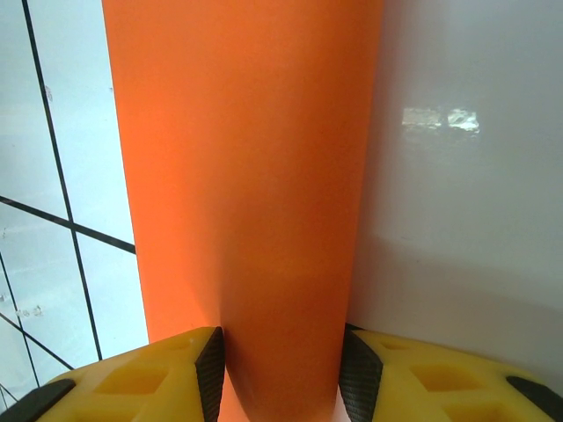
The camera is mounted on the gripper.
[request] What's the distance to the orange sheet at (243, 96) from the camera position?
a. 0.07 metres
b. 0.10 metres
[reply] a.
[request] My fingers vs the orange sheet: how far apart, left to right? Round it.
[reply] 0.01 metres to the left
